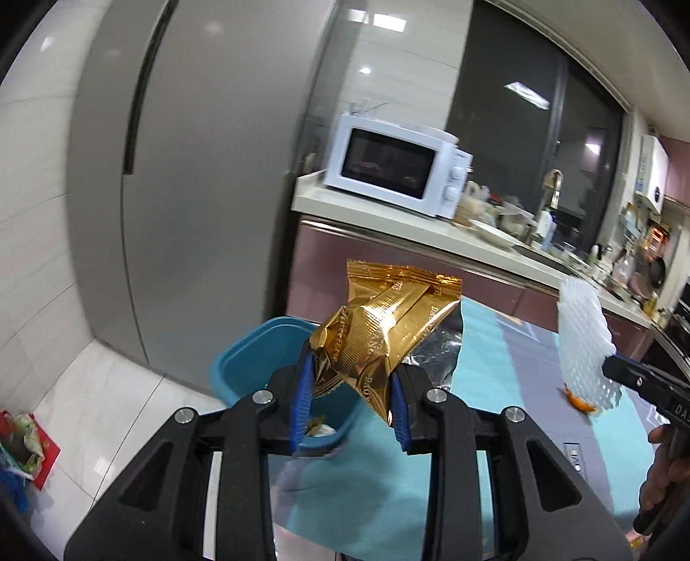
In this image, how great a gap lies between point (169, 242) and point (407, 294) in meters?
0.724

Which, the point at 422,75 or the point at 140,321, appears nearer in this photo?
the point at 140,321

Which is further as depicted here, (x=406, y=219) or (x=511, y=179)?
(x=511, y=179)

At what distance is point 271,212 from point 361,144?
38.0cm

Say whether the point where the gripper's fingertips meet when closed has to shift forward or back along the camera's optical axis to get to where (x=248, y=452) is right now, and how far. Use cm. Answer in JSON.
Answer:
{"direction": "back", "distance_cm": 7.8}

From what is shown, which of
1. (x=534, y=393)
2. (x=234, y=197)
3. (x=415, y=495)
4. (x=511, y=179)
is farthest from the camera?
(x=511, y=179)

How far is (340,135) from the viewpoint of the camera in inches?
29.69

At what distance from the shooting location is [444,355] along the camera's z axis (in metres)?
0.129

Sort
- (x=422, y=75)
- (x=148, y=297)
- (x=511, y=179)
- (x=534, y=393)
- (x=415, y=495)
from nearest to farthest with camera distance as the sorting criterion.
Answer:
(x=415, y=495), (x=534, y=393), (x=148, y=297), (x=422, y=75), (x=511, y=179)

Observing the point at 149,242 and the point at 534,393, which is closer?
the point at 534,393

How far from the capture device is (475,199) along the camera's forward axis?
2.997 feet

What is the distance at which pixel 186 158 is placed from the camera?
1.711ft

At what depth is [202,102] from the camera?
18.17 inches

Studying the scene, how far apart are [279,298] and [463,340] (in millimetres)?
571

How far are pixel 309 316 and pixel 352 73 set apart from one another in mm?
1037

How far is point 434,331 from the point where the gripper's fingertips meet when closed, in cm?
4.4

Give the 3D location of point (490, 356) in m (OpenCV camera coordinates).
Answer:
(0.228, 0.124, 0.371)

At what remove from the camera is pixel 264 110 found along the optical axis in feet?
1.597

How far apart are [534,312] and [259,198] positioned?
0.928m

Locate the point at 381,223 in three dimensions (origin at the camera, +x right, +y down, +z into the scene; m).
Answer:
(0.083, -0.140, 0.663)

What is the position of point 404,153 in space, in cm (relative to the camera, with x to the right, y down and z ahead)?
(17.1, -38.3, 74.0)

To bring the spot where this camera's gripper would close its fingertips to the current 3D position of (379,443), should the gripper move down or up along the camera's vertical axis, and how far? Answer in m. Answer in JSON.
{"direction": "down", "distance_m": 0.116}

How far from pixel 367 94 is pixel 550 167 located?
1149 mm

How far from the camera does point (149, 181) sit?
537 millimetres

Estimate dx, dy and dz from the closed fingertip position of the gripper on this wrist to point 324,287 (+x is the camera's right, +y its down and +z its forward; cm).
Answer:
(-6.9, -1.1, 62.5)

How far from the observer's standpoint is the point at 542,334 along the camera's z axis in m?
0.478

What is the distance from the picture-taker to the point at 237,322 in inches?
28.69
